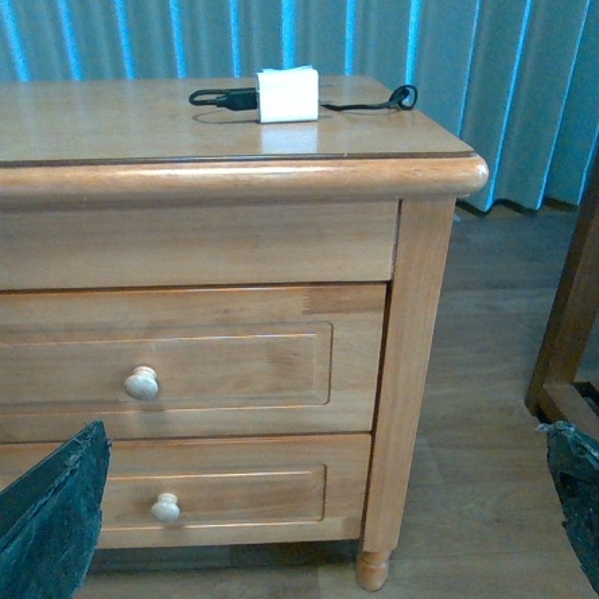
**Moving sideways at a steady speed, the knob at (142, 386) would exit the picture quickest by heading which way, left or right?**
left

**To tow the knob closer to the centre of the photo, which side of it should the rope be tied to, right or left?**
right

